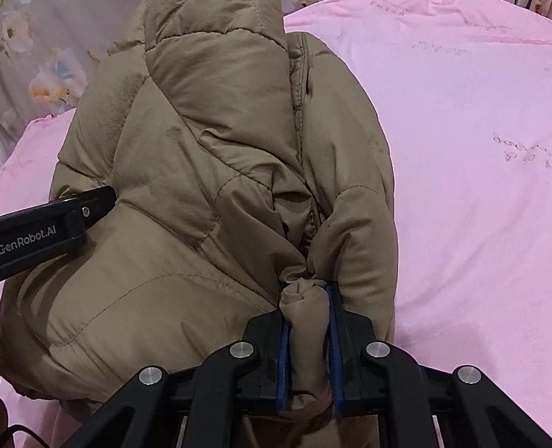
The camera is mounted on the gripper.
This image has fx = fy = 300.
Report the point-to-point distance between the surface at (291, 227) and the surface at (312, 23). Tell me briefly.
approx 24 inches
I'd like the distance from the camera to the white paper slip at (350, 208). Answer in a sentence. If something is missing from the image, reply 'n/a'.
n/a
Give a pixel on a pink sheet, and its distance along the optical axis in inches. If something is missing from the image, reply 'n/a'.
(525, 196), 5 inches
